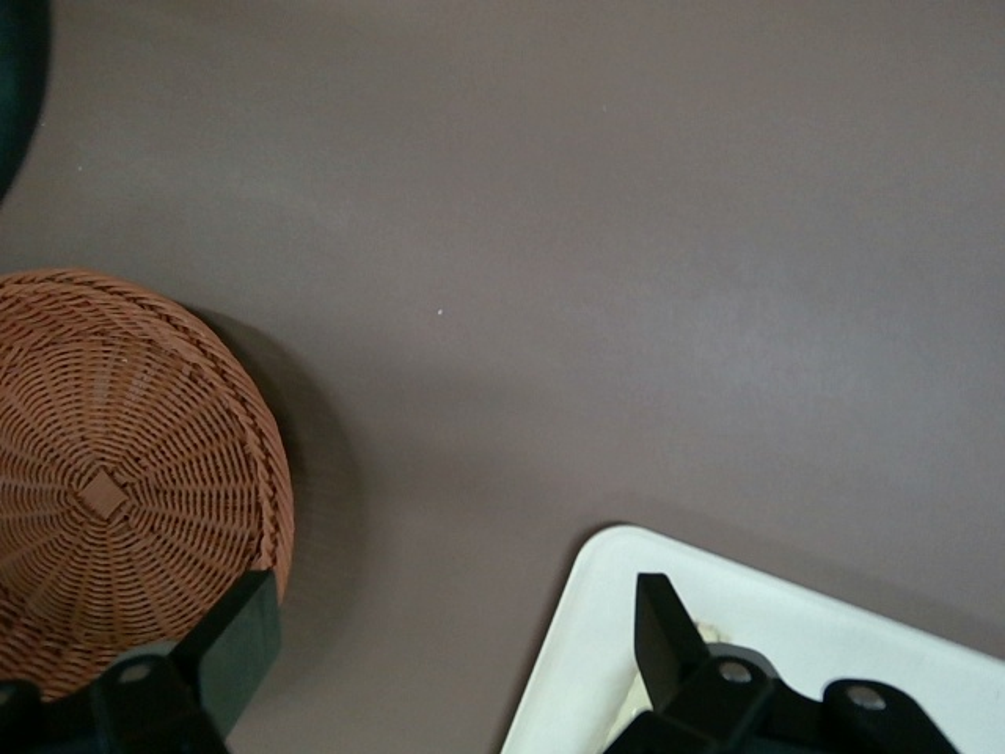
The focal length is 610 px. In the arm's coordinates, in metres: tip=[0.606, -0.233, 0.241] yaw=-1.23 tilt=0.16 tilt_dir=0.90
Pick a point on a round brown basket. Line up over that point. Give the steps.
Round brown basket: pixel (145, 475)
Going straight down, the gripper lands at: (517, 452)
Error right in the image ≈ -0.248 m
Error up in the image ≈ -0.014 m
Image right, in the arm's axes = (cos(yaw), sin(yaw)) = (cos(-1.23), sin(-1.23)) = (0.334, -0.942)
Image up, in the arm's axes = (-sin(yaw), cos(yaw)) = (0.942, 0.334)
Move = error right × image right + error up × image up = -0.248 × (0.334, -0.942) + (-0.014) × (0.942, 0.334) = (-0.096, 0.229) m
Goal = tip + move = (0.606, -0.233) + (-0.096, 0.229) = (0.510, -0.004) m
Length of the move = √((-0.096)² + 0.229²) = 0.248 m
Lined up before moving (within 0.02 m)? 0.248 ≥ 0.02, so no
